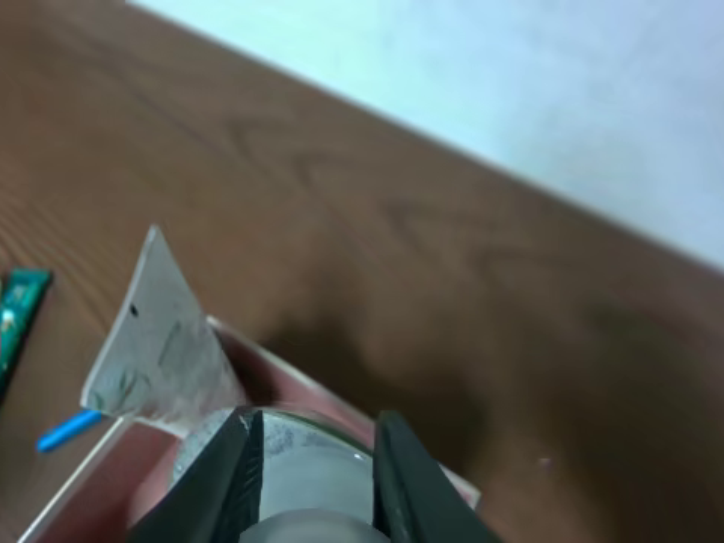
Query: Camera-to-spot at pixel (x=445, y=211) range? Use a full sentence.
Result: The camera is separated from the spot at pixel (x=445, y=211) by 470 millimetres.
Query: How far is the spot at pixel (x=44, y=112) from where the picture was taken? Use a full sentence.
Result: The camera's distance to the spot at pixel (x=44, y=112) comes out to 508 millimetres.
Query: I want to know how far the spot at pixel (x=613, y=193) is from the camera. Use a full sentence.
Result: The distance between the lens and the spot at pixel (x=613, y=193) is 444 millimetres.
